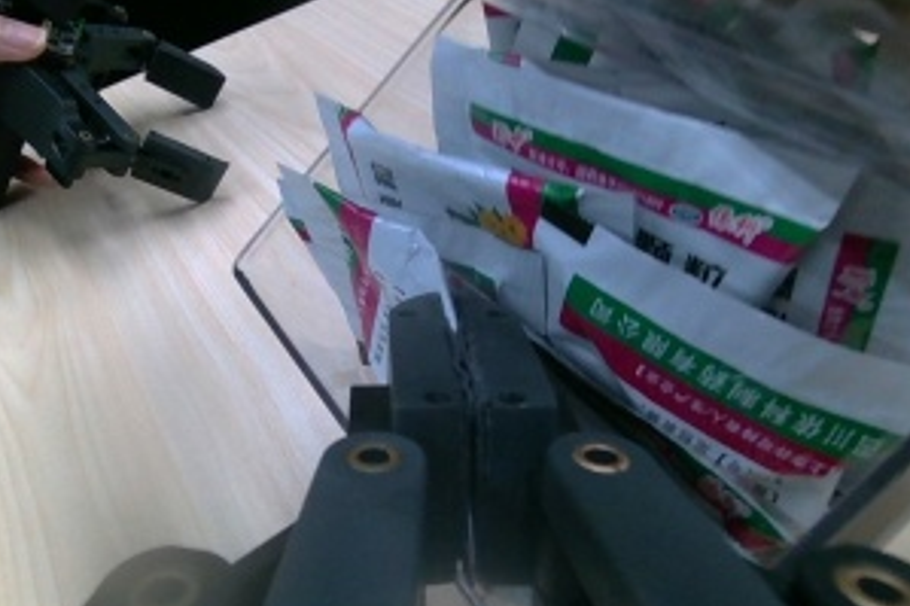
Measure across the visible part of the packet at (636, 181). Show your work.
Physical size: about 6.6 cm
Opposite edges: (435, 117), (815, 239)
Apparent size = sqrt((815 - 435)^2 + (239 - 117)^2) = 399 px
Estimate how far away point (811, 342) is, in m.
0.096
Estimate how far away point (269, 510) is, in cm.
20.6
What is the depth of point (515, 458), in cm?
7.9
